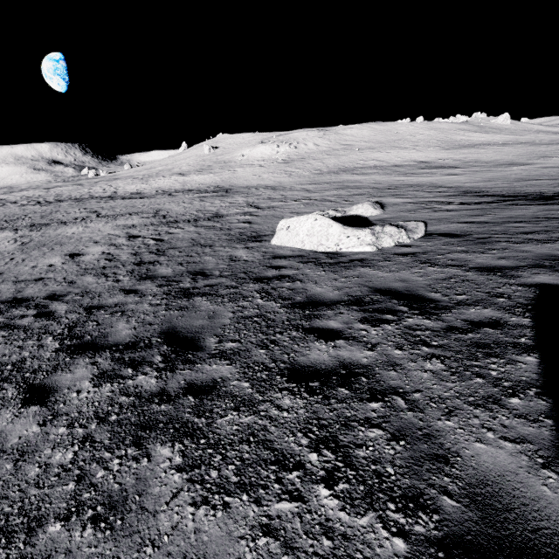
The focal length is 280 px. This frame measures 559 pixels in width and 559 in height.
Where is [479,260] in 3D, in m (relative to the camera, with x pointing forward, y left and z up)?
(6.66, -4.78, 0.45)

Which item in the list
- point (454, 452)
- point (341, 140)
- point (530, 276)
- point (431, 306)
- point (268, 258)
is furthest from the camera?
point (341, 140)

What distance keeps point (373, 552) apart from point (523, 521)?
1.00 meters

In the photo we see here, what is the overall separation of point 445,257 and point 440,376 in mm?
5048

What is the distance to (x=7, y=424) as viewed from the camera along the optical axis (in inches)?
132

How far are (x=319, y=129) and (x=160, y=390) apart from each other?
75993 mm

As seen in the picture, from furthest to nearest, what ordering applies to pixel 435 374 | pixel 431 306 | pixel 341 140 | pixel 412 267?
pixel 341 140
pixel 412 267
pixel 431 306
pixel 435 374

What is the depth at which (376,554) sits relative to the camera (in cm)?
175

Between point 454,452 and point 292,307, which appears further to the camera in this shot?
point 292,307

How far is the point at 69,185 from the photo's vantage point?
61.6 m

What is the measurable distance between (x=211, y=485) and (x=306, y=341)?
2280 mm

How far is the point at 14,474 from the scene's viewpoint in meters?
2.65

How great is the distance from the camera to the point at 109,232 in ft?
55.4

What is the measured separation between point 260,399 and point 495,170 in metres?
36.1

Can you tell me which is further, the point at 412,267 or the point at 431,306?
the point at 412,267

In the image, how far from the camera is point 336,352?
389cm

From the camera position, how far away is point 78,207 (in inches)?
1168

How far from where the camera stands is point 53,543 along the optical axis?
6.70 feet

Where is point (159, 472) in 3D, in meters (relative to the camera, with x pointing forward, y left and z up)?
(2.49, 1.07, -1.71)

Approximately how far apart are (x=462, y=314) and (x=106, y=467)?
499 centimetres

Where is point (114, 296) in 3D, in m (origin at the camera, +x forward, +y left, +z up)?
(7.43, 4.38, -0.45)

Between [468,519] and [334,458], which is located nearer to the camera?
[468,519]

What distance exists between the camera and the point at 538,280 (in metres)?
5.23
